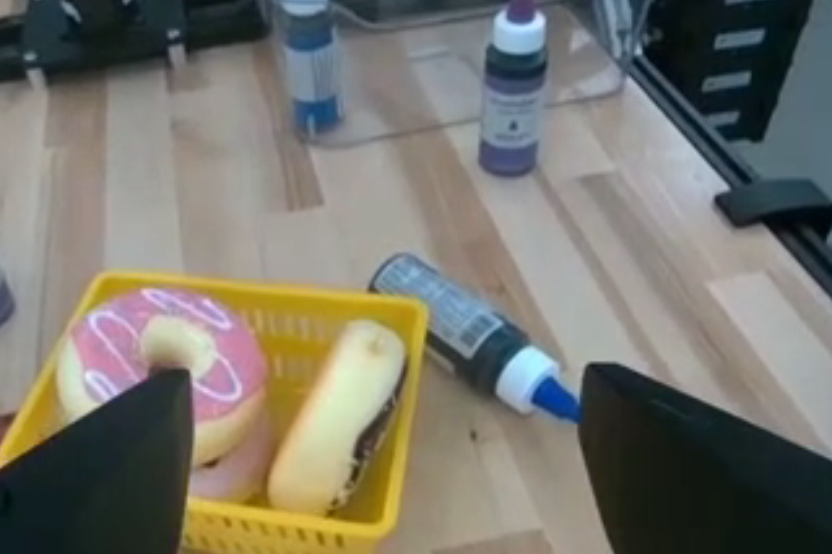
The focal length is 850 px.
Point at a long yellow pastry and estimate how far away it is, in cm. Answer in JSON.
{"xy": [341, 417], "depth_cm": 30.0}
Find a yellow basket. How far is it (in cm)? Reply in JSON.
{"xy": [261, 521], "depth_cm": 29.6}
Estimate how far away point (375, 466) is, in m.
0.33
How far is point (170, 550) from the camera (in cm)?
9.3
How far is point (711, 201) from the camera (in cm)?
48.6
